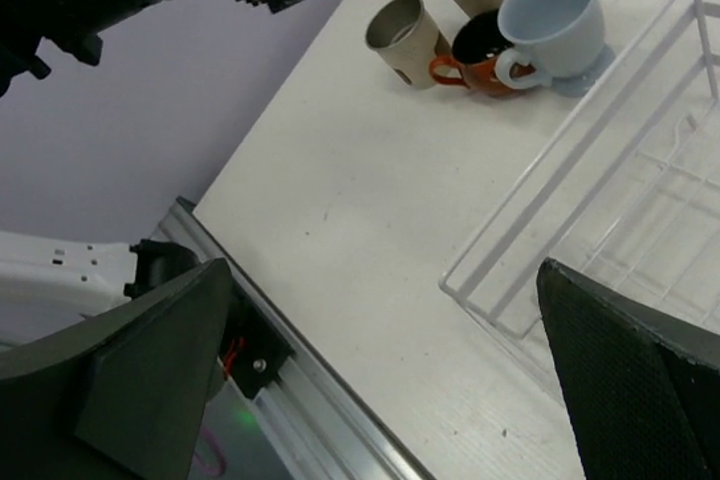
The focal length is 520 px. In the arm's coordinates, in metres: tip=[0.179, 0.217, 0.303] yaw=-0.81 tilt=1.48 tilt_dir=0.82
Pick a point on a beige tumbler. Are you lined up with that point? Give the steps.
Beige tumbler: pixel (401, 41)
Going straight down, the gripper lands at: (627, 414)
Offset right in the image ≈ -0.120 m
Offset up in the image ≈ 0.368 m
Image right, in the arm's axes = (cos(yaw), sin(yaw)) = (cos(-0.81), sin(-0.81)) = (0.689, -0.724)
Image up, in the arm's axes = (-sin(yaw), cos(yaw)) = (0.724, 0.689)
Move = offset right * image right + offset up * image up = -0.120 * (0.689, -0.724) + 0.368 * (0.724, 0.689) = (0.184, 0.340) m
Target = tip + move = (0.179, 0.217) + (0.184, 0.340) = (0.363, 0.557) m
Length of the move = sqrt(0.184^2 + 0.340^2) = 0.387 m
Lined up (within 0.02 m)? 0.387 >= 0.02, so no
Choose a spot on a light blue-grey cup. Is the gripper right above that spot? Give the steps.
Light blue-grey cup: pixel (553, 19)
Going straight down, the gripper lands at: (627, 414)
Offset right in the image ≈ 0.028 m (as if seen from straight overhead; perspective puts the point's pixel left of the landing spot)
Offset up in the image ≈ 0.327 m
Image right, in the arm's axes = (cos(yaw), sin(yaw)) = (cos(-0.81), sin(-0.81)) = (0.689, -0.724)
Image up, in the arm's axes = (-sin(yaw), cos(yaw)) = (0.724, 0.689)
Move = offset right * image right + offset up * image up = 0.028 * (0.689, -0.724) + 0.327 * (0.724, 0.689) = (0.256, 0.205) m
Target = tip + move = (0.179, 0.217) + (0.256, 0.205) = (0.435, 0.422) m
Length of the move = sqrt(0.256^2 + 0.205^2) = 0.328 m
Lined up (within 0.02 m)? 0.328 >= 0.02, so no
